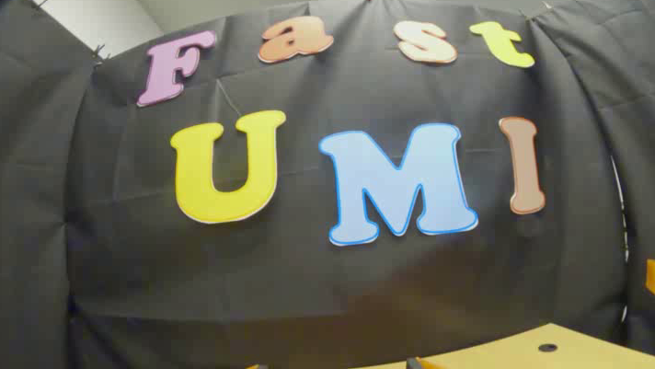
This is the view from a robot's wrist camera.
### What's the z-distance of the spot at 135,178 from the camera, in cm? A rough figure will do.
69 centimeters

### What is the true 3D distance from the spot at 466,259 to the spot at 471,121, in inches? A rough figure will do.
16 inches

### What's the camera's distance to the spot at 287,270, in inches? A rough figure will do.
25 inches

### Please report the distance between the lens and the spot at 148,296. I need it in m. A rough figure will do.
0.61 meters

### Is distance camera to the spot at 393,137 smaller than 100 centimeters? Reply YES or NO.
YES

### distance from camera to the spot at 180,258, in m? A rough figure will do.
0.64 meters

